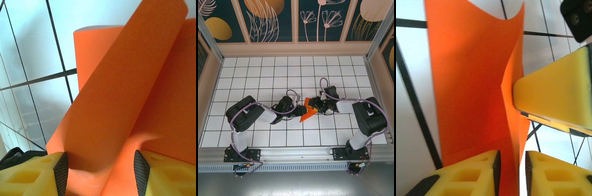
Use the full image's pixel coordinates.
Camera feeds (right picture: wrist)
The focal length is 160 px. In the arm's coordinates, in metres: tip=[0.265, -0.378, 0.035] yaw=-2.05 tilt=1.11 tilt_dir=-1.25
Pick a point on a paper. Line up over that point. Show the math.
Paper: pixel (471, 81)
Spot straight below the gripper: (483, 155)
Gap right in the picture: about -0.015 m
Gap up in the picture: about 0.047 m
Picture right, in the arm's axes = (cos(yaw), sin(yaw)) = (cos(-2.05), sin(-2.05)) = (-0.461, -0.887)
Picture up, in the arm's axes = (-sin(yaw), cos(yaw)) = (0.887, -0.461)
Move = gap right * picture right + gap up * picture up = -0.015 * (-0.461, -0.887) + 0.047 * (0.887, -0.461) = (0.049, -0.008) m
New position = tip + move = (0.265, -0.378) + (0.049, -0.008) = (0.314, -0.386) m
Distance to move = sqrt(0.049^2 + (-0.008)^2) = 0.050 m
Lined up before the move (within 0.02 m)? 0.050 >= 0.02, so no
